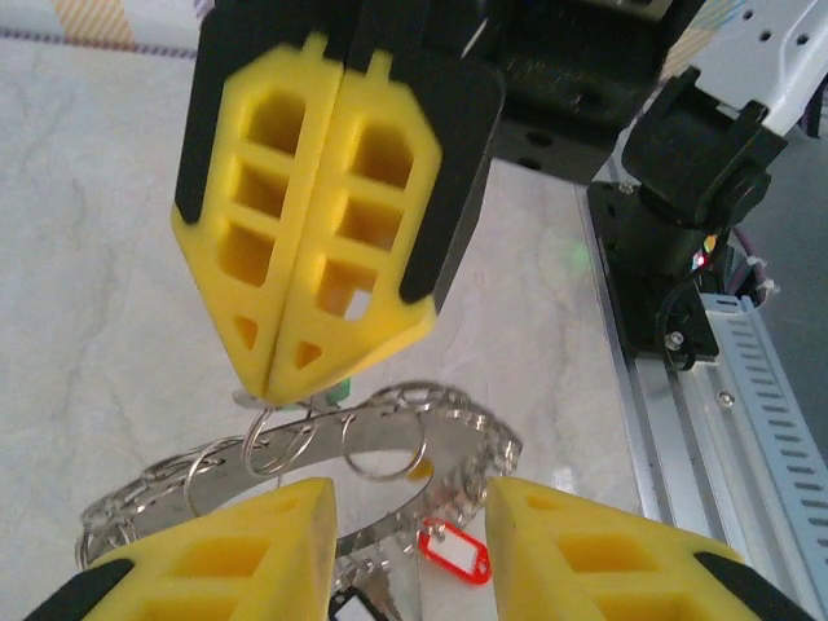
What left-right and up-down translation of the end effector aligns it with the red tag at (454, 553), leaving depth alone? 26 mm right, 166 mm down
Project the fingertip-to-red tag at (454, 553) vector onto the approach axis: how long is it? 122 mm
